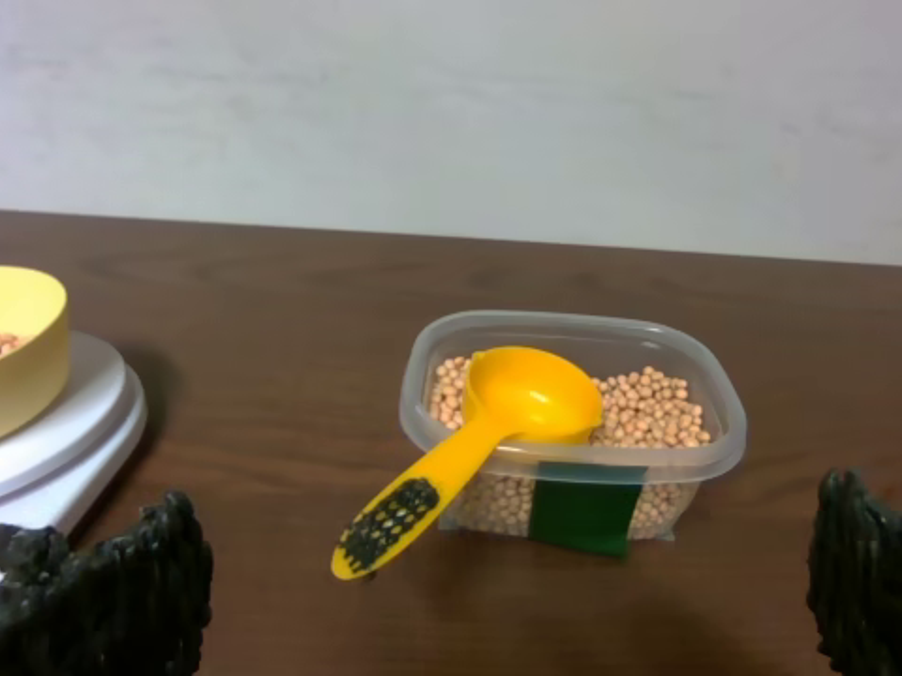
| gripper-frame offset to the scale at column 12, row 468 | 216 mm to the left, 95 mm down, 147 mm forward |
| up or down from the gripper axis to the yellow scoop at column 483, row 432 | down |
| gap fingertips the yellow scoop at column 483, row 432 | 152 mm |
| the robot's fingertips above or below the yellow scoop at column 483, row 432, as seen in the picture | below |
